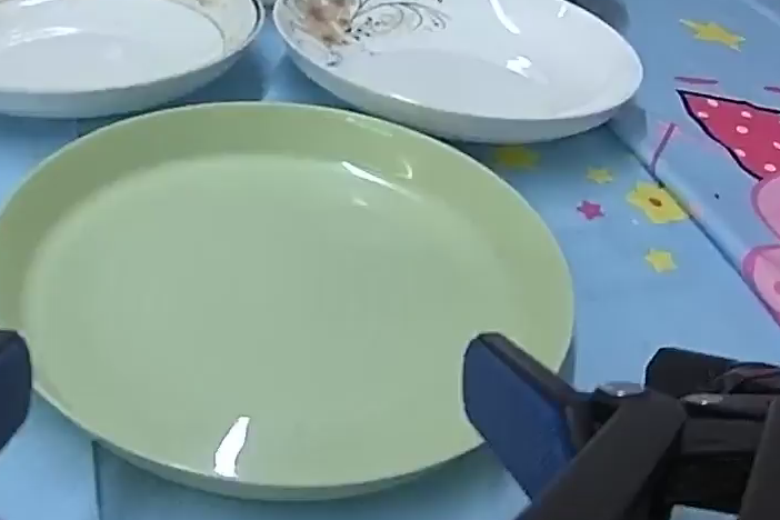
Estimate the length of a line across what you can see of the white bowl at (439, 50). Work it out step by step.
Actual size ≈ 17.7 cm
Edge pixels: (274, 18), (636, 90)
Size in pixels = √((636 - 274)² + (90 - 18)²) = 369 px
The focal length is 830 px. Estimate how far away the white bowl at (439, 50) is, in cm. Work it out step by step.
Depth = focal length × actual size / size in pixels = 830 × 17.7 / 369 = 39.8 cm
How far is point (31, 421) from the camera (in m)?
0.209
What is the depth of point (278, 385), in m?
0.229
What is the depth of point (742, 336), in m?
0.253
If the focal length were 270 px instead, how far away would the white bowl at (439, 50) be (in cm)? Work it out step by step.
Depth = focal length × actual size / size in pixels = 270 × 17.7 / 369 = 13.0 cm
